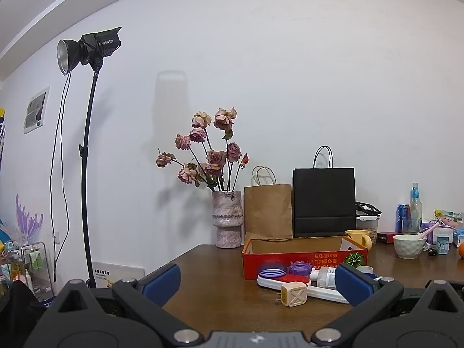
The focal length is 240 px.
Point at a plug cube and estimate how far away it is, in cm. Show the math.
Location: (294, 294)
Opposite edges: (280, 294), (307, 294)
Span in the image = 307 - 280 = 27 px
Real span ≈ 5.2 cm
Distance = focal length × real span / span in the image = 240 × 5.2 / 27 = 46.2 cm
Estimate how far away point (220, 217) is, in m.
0.99
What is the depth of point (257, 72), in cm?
107.9
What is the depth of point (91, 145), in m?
1.20
